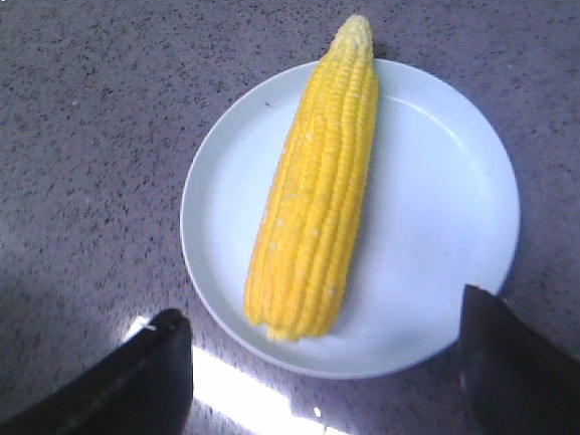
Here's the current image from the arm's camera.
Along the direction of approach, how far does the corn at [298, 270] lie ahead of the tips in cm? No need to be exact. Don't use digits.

eleven centimetres

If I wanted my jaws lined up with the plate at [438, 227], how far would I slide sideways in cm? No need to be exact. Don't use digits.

six centimetres right

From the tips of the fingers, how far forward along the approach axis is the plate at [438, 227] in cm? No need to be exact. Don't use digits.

sixteen centimetres

